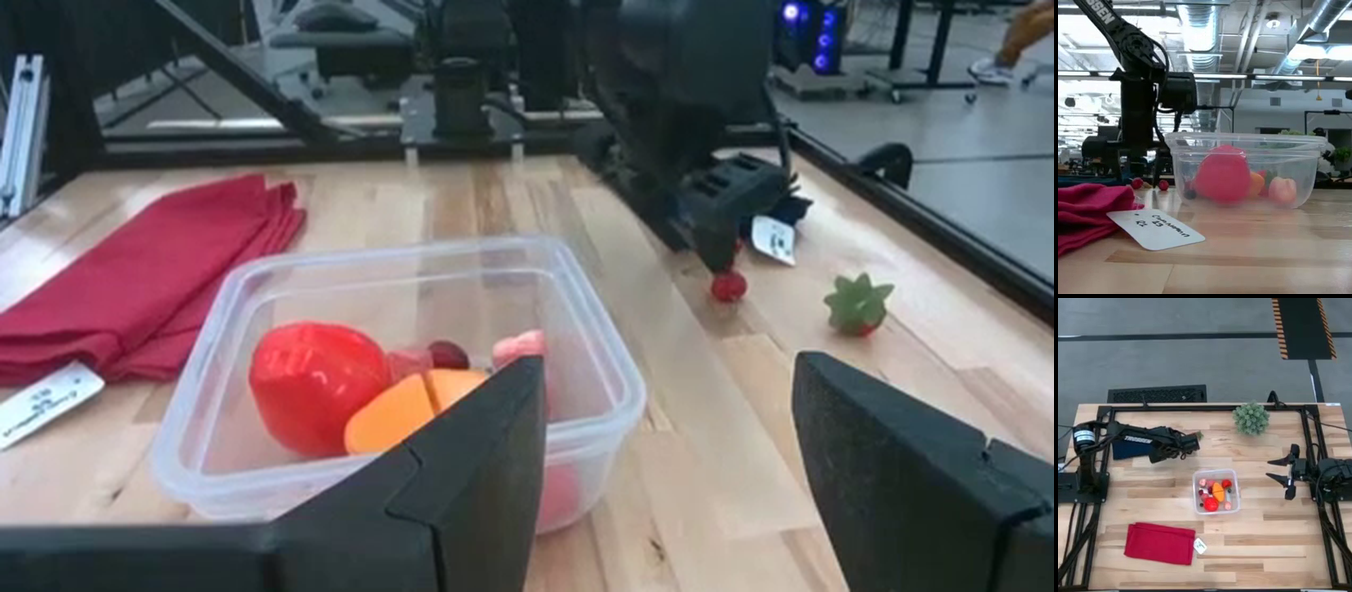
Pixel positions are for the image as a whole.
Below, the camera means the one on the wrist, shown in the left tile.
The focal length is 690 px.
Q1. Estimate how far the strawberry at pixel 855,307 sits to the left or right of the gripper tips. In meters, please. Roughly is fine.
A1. 0.14 m right

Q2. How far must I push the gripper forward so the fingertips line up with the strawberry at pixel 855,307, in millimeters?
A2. 286 mm

